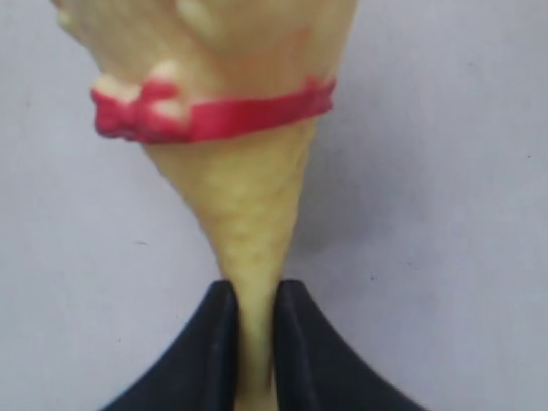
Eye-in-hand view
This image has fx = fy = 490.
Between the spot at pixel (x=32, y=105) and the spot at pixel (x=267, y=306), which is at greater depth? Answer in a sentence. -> Between the spot at pixel (x=32, y=105) and the spot at pixel (x=267, y=306), the object deeper in the scene is the spot at pixel (x=32, y=105).
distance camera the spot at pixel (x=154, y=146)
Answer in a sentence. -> Relative to the camera, the spot at pixel (x=154, y=146) sits at a depth of 8.3 cm.
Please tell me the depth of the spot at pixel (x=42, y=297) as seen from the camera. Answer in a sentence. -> From the viewpoint of this photo, the spot at pixel (x=42, y=297) is 22.5 cm away.
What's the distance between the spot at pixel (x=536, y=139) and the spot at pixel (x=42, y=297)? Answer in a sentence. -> The straight-line distance between the spot at pixel (x=536, y=139) and the spot at pixel (x=42, y=297) is 22.8 cm.
